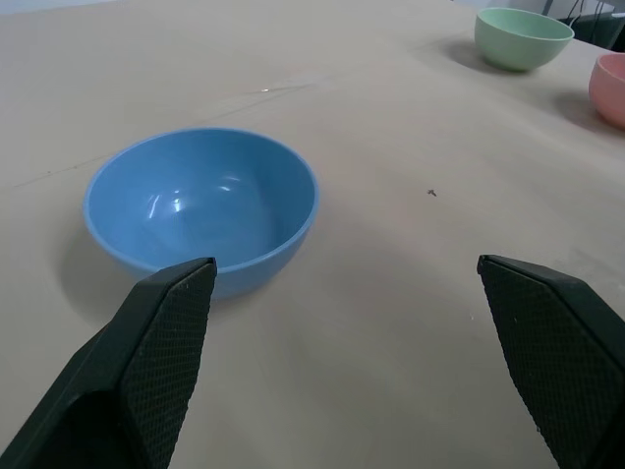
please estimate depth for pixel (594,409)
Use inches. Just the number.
2.5
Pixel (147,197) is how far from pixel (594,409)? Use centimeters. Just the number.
25.8
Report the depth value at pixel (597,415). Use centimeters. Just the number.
6.2
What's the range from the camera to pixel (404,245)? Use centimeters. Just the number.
27.8
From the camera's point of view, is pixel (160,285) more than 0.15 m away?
no
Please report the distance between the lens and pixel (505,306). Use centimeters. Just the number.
9.0
